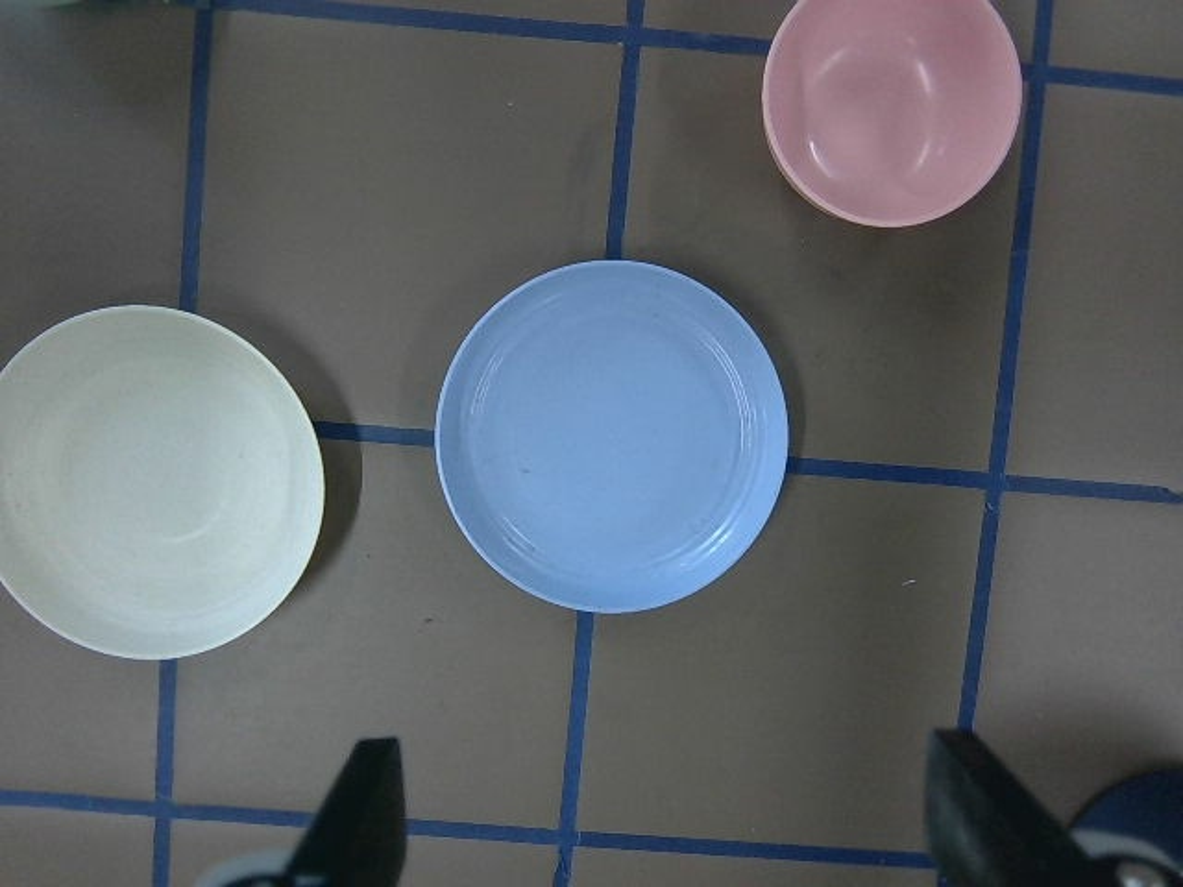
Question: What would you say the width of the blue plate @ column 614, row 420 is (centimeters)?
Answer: That'd be about 20.2 cm.

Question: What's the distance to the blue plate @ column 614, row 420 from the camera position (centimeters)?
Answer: I'd estimate 50.8 cm.

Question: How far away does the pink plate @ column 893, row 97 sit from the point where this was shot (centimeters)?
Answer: Its depth is about 49.0 cm.

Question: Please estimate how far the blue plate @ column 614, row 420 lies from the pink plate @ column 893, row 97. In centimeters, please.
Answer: It's about 24.4 cm.

